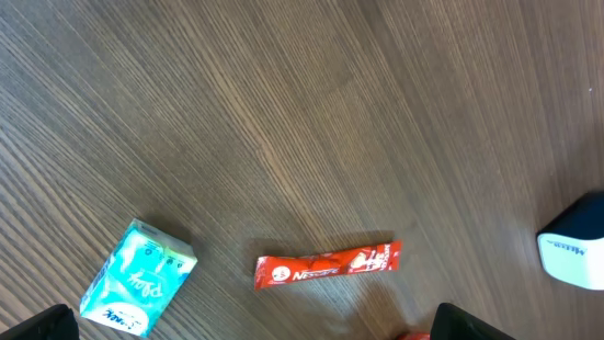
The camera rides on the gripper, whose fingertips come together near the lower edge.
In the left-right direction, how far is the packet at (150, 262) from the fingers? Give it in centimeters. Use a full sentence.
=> To line the gripper up with the packet at (150, 262), it needs to move 7.1 cm left.
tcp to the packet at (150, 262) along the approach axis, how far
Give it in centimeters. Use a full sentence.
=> To be level with the packet at (150, 262), the gripper must still advance 12.9 cm.
